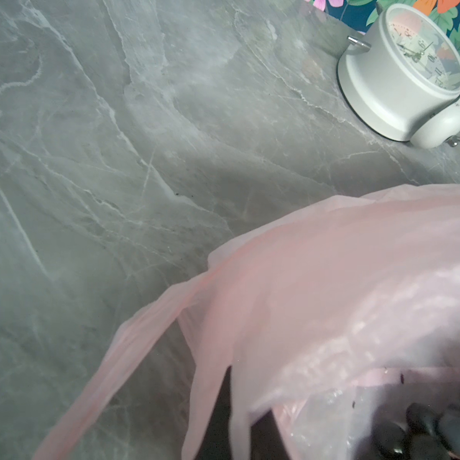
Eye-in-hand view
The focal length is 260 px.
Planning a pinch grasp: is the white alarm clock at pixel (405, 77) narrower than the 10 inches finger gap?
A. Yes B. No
A
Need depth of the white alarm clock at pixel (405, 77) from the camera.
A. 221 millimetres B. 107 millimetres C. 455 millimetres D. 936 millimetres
A
